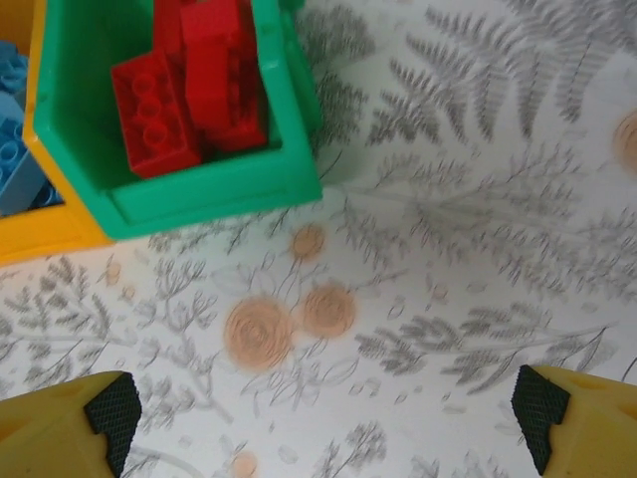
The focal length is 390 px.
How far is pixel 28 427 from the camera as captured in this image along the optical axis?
0.07 metres

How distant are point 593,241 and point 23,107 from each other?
313mm

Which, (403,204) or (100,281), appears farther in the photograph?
(100,281)

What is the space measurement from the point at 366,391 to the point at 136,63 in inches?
8.21

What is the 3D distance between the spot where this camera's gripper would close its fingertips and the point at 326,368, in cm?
10.5

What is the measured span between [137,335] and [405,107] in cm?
20.3

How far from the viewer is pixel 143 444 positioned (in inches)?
8.31

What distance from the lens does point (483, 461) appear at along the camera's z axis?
0.17 meters

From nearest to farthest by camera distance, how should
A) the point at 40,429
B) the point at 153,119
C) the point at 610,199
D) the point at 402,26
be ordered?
1. the point at 40,429
2. the point at 610,199
3. the point at 153,119
4. the point at 402,26

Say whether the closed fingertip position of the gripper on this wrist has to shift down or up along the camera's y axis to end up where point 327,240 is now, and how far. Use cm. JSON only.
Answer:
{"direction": "up", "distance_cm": 3.5}

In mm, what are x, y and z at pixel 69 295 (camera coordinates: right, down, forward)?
(-164, 37, 249)

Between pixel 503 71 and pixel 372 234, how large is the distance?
0.11 metres

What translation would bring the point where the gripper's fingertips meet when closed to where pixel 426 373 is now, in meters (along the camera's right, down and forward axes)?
(0.048, 0.028, 0.088)

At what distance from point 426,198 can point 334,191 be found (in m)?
0.05

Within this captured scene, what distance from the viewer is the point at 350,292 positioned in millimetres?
200

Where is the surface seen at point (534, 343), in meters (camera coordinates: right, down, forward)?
(0.095, 0.047, 0.172)

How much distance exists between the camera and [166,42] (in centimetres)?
22.8

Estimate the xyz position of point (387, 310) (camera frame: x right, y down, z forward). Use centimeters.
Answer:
(3.3, 3.5, 19.3)

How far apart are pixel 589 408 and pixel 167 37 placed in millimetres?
260

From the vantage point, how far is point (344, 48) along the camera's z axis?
23.6cm

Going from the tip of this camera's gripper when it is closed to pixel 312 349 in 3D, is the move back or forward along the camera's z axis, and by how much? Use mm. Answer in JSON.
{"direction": "forward", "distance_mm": 106}

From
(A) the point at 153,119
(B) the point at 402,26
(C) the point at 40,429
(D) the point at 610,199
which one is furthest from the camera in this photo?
(B) the point at 402,26

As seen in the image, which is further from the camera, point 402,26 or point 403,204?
point 402,26

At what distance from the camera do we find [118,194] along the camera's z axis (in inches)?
7.71

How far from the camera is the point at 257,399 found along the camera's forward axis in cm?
20.0

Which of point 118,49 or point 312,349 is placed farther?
point 118,49

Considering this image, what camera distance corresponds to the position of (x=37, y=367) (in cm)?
24.3
